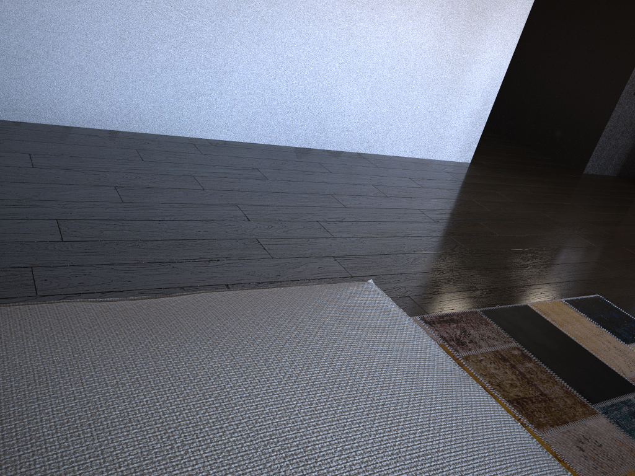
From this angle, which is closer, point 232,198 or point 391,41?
point 232,198

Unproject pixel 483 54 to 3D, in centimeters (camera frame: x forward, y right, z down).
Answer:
(377, 114, -128)

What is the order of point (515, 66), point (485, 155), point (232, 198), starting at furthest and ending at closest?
point (515, 66), point (485, 155), point (232, 198)

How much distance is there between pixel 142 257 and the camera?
179 centimetres

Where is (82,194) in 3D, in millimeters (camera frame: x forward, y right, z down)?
(2079, -888, -179)

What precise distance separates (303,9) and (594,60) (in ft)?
10.7

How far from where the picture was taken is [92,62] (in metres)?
2.60

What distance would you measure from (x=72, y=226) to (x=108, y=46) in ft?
3.84

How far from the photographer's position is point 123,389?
0.72 m

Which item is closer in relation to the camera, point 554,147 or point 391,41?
point 391,41

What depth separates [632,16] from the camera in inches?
184

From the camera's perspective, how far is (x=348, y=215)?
8.51ft

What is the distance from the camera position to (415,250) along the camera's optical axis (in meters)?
2.43

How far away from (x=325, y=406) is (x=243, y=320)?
243 millimetres

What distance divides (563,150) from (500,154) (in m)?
0.82

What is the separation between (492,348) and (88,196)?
156 cm

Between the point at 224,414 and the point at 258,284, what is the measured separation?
111 cm

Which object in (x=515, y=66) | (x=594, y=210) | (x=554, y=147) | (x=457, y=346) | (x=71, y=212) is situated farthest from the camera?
(x=515, y=66)

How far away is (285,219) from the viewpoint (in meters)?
2.36

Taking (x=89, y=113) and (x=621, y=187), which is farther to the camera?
(x=621, y=187)

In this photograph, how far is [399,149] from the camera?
3.82 metres

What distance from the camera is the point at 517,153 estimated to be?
5.09 metres

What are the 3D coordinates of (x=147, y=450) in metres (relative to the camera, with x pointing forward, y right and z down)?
(0.64, -0.20, 0.24)
